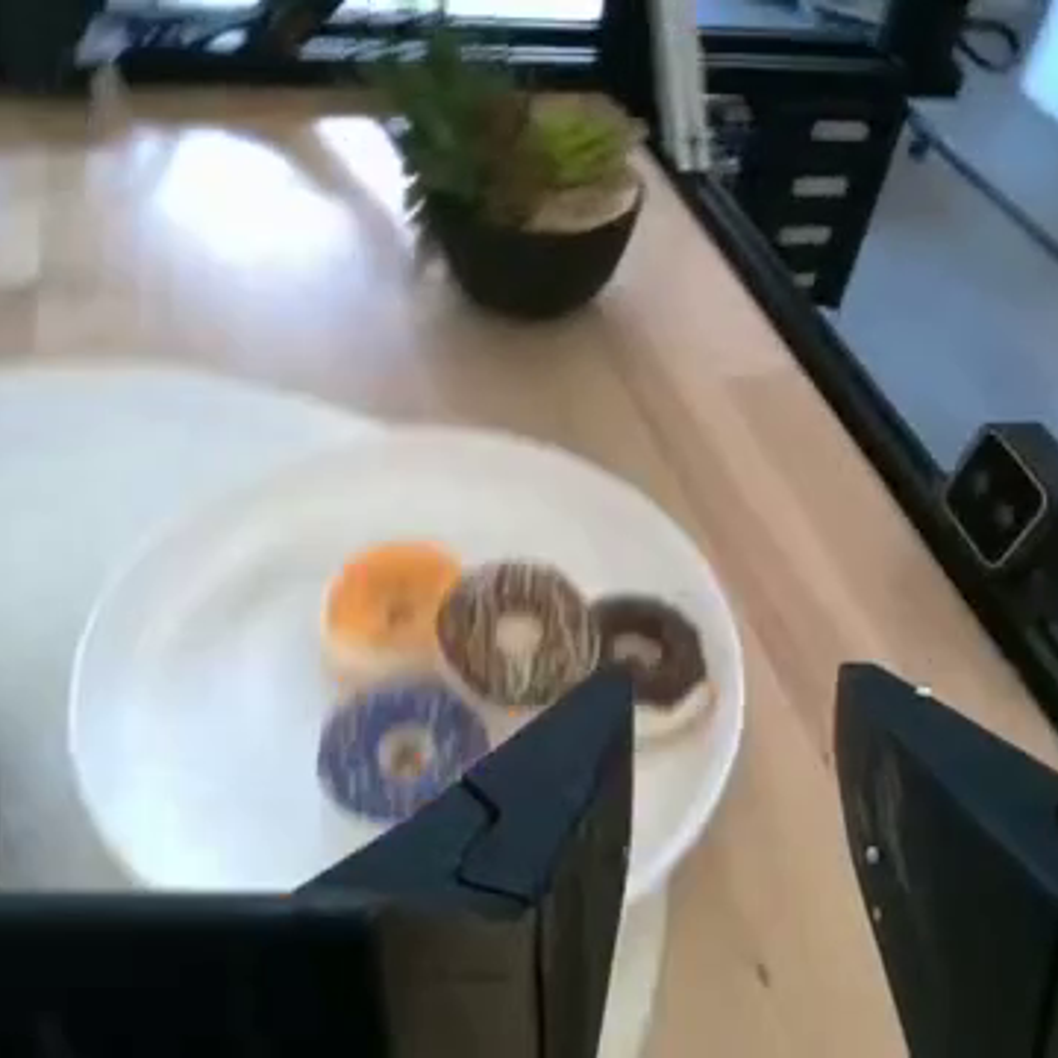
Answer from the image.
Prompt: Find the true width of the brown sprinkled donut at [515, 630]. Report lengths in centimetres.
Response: 4.7 centimetres.

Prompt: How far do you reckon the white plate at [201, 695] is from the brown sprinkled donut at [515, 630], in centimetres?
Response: 9.9 centimetres.

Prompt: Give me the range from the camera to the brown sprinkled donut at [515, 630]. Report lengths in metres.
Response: 0.291 metres.

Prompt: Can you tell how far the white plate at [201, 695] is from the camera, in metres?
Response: 0.291 metres.

